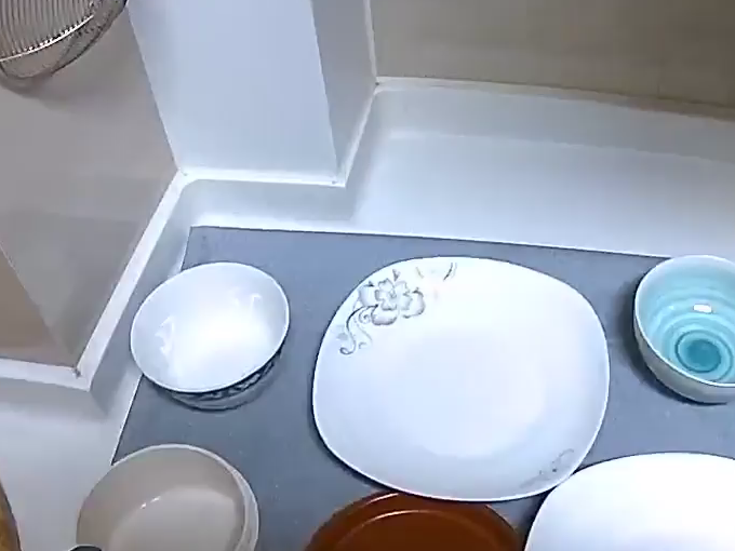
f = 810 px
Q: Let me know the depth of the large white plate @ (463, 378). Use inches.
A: 23.3 in.
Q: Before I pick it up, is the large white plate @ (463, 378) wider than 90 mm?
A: Yes.
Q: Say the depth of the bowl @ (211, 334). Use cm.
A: 57.9 cm.
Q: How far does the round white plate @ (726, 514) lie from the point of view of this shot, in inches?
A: 19.8 in.
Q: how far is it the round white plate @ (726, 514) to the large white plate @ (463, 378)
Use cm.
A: 21.4 cm.
